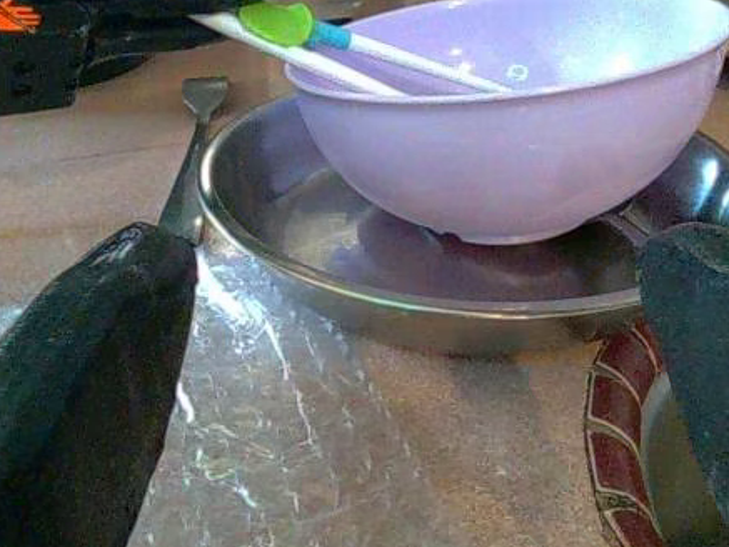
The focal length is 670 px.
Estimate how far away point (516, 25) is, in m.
0.271
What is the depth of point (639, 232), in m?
0.240
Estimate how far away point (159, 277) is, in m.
0.080
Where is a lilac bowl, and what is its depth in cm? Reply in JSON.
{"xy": [474, 162], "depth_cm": 17.1}
